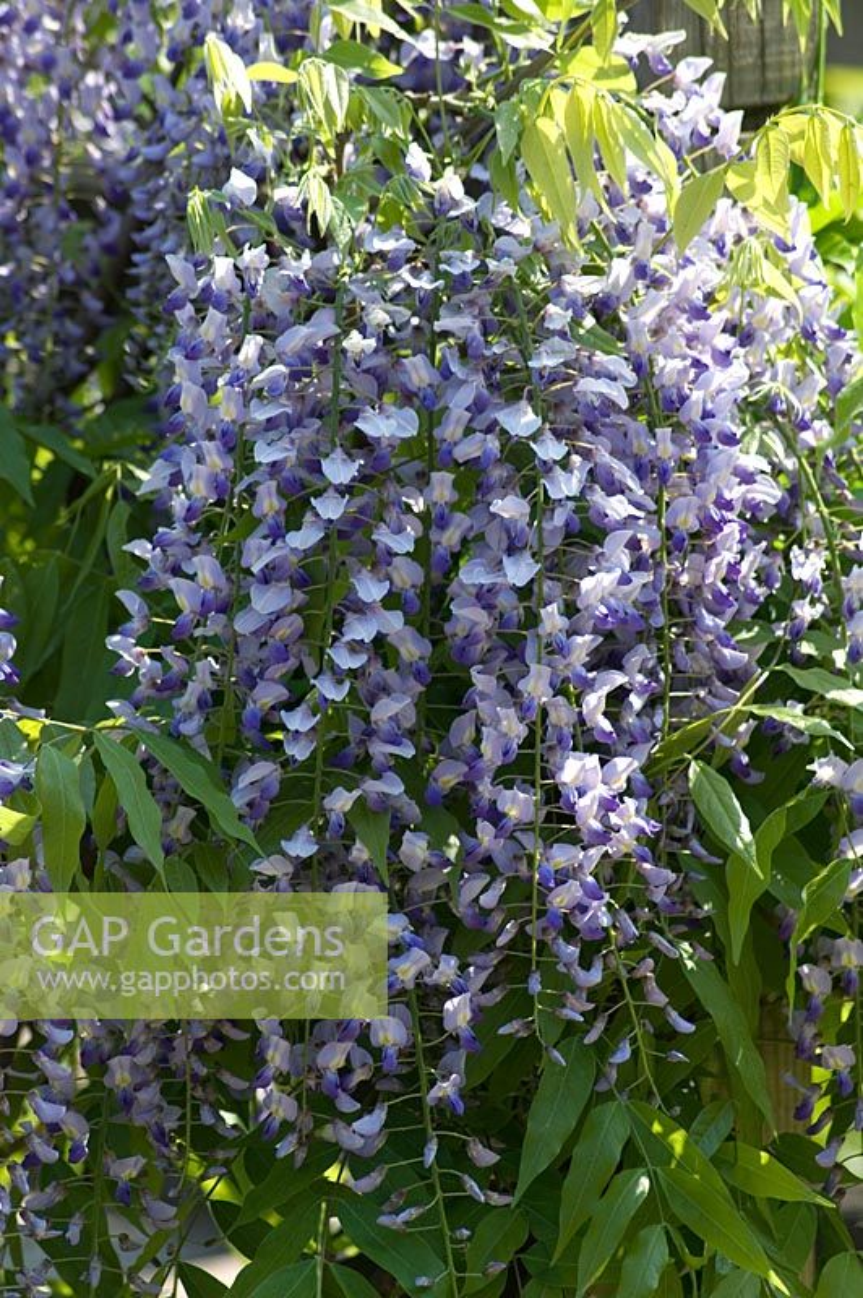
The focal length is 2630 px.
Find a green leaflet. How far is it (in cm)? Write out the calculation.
Pixel: (730, 1029)
Edge pixels: (686, 948), (772, 1126)
Apparent span = √((772 - 686)² + (1126 - 948)²) = 198 px
True span ≈ 7.3 cm
Depth = focal length · true span / apparent span = 2630 · 7.3 / 198 = 97.0 cm
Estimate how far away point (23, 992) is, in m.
0.963
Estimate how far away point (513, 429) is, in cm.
95.1
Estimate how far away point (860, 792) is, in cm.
98.5
